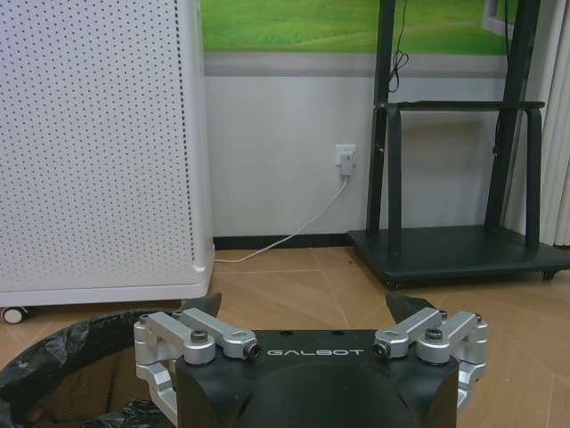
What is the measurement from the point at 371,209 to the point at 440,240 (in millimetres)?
290

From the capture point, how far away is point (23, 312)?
933 mm

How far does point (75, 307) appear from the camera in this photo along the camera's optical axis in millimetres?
1011

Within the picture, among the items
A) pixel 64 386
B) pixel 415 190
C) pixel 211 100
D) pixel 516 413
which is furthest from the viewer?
pixel 415 190

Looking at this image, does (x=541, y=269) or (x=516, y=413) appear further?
(x=541, y=269)

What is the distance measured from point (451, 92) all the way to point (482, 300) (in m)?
0.830

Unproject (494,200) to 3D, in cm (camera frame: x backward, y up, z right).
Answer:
(-141.3, 7.6, 84.5)

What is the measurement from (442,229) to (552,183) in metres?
0.447

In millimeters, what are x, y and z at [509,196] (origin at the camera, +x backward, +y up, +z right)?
(-1464, 93, 940)

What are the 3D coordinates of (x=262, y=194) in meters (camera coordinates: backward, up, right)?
(-1.437, 0.098, -0.100)

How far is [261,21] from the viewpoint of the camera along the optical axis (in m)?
1.264

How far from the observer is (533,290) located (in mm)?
1124

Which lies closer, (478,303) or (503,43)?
(478,303)

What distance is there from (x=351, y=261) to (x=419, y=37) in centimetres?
89.8

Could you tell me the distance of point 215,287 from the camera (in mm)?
1154

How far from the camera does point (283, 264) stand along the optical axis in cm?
133.3

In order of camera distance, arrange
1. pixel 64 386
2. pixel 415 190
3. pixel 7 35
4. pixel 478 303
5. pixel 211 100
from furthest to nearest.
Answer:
pixel 415 190, pixel 211 100, pixel 478 303, pixel 7 35, pixel 64 386

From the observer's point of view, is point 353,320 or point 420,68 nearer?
point 353,320

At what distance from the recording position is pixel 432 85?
138.0 centimetres

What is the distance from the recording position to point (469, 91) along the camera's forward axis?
1400mm

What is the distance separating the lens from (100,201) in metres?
0.867

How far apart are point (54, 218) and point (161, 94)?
0.409m

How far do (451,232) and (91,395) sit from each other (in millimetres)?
1345
